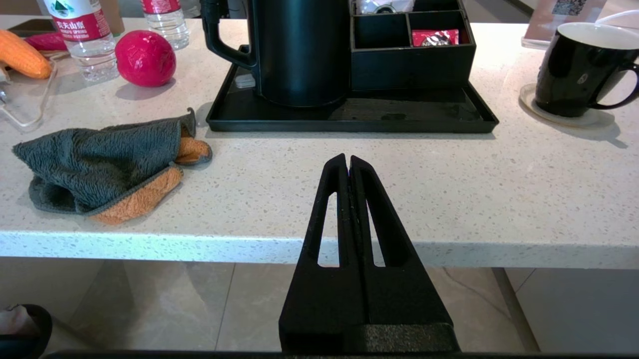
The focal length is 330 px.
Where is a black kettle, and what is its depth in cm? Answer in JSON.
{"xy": [298, 58], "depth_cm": 39.7}
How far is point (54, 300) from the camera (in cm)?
116.0
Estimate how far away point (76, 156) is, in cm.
30.6
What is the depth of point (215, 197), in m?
0.329
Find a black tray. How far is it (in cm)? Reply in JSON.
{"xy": [445, 110], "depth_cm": 44.2}
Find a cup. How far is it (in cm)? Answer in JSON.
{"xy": [593, 50], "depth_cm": 37.0}
